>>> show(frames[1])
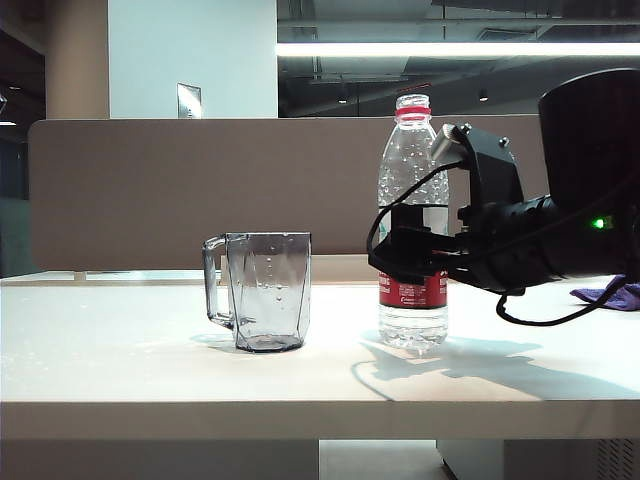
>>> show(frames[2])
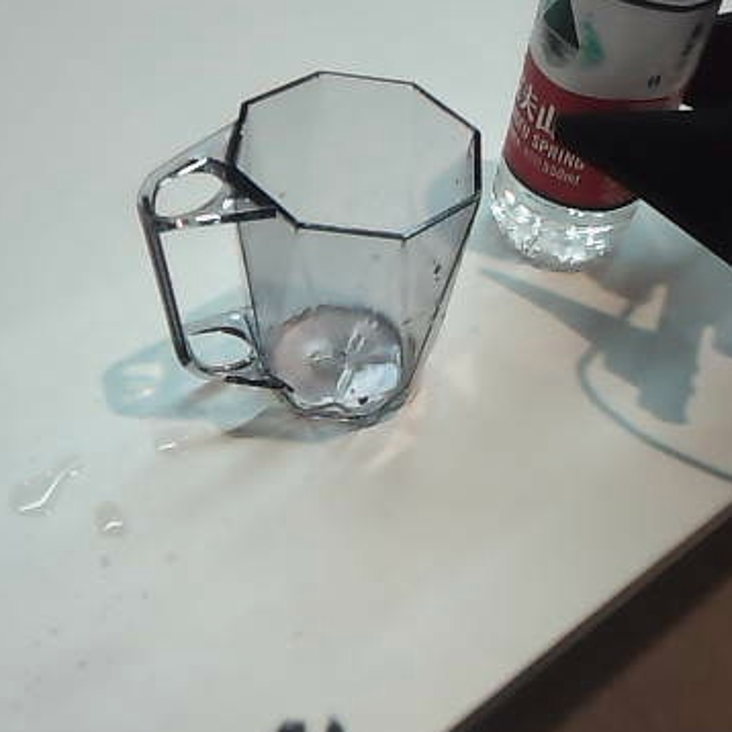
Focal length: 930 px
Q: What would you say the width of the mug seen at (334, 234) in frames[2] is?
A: 0.101 m or so.
